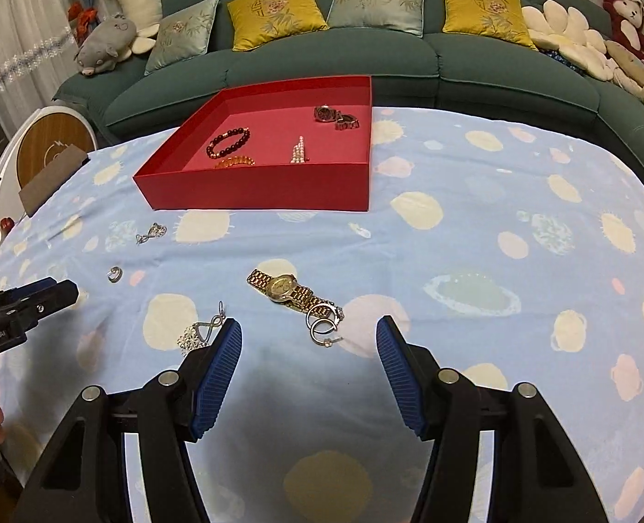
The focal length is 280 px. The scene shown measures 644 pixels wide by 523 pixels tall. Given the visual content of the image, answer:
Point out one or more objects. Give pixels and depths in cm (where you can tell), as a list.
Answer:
- gold watch (281, 291): 19.4 cm
- orange bracelet (235, 162)
- hoop earring (115, 274)
- red box (261, 189): 23.3 cm

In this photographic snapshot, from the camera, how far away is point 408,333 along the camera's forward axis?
169 millimetres

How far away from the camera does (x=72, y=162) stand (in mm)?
440

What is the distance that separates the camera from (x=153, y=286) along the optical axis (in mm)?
215

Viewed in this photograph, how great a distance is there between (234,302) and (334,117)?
0.276 meters

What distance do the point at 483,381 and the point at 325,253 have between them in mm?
145

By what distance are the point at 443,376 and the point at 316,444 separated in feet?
0.317

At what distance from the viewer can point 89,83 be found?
2.613ft

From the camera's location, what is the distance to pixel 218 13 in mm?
945

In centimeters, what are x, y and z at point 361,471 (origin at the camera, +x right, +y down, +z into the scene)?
(2.3, 11.4, 12.2)

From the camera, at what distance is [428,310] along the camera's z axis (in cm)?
17.6

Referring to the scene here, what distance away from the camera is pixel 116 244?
10.16 inches

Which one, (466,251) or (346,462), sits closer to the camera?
(346,462)

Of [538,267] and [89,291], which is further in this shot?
[89,291]

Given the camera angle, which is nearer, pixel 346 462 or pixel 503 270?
pixel 346 462

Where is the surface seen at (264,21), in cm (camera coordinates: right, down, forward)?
(-22.9, -101.5, 86.4)

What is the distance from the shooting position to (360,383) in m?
0.154

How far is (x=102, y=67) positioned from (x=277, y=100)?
1248 millimetres
